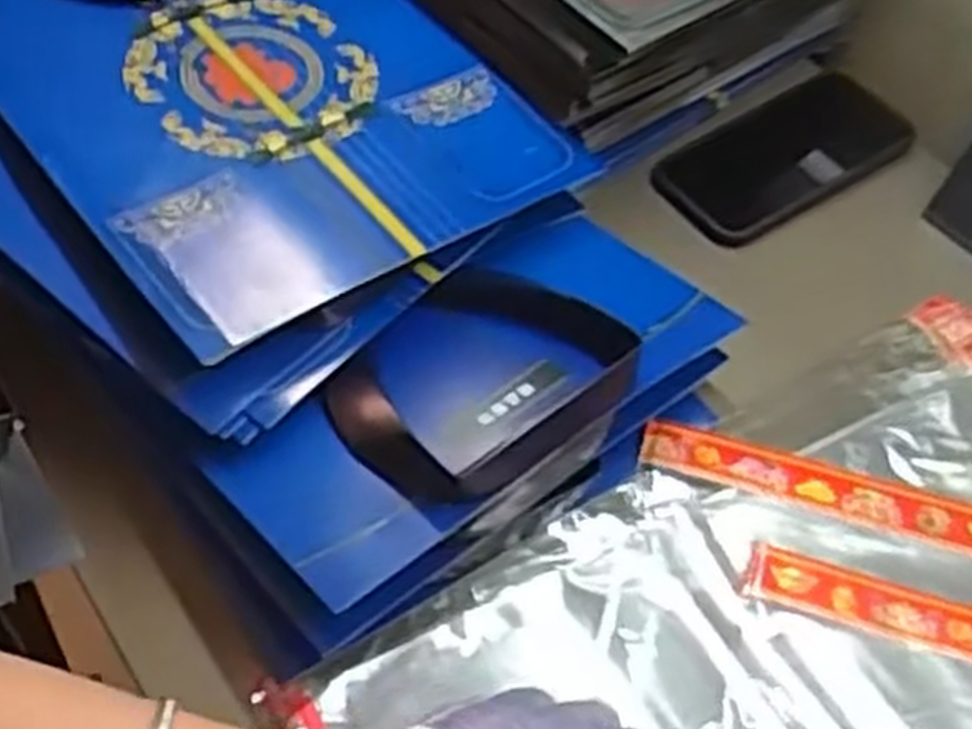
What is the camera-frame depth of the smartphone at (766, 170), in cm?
76.4
